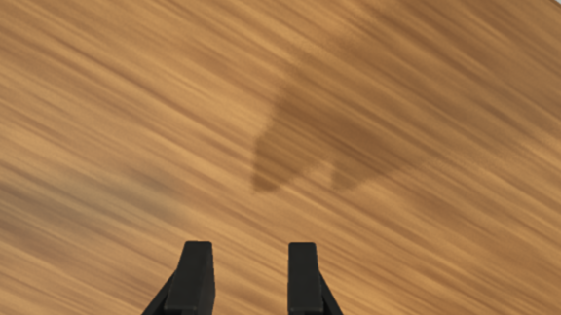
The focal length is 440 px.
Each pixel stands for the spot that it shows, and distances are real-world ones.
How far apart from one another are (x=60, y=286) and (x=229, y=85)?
0.327 feet

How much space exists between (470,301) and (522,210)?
42 millimetres

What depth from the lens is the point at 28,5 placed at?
0.459ft

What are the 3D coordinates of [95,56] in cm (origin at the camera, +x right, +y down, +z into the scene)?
(-6.1, -3.3, 14.5)

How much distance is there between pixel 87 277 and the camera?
0.543ft

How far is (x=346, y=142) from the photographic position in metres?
0.157

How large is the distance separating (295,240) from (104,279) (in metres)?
0.074

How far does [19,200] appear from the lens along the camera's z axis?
0.513 ft

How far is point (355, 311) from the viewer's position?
0.175 m

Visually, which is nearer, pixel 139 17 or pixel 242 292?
pixel 139 17

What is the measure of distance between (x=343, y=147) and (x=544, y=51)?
0.076 m

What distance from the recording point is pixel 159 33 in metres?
0.144

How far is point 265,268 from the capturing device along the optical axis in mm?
168

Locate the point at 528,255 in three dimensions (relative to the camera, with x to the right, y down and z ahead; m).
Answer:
(0.096, 0.038, 0.173)

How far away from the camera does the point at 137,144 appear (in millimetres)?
153

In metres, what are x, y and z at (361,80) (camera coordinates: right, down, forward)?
(0.028, -0.026, 0.152)

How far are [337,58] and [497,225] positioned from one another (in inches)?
3.47

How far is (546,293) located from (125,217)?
6.56 inches

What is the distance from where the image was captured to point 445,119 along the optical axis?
157 mm
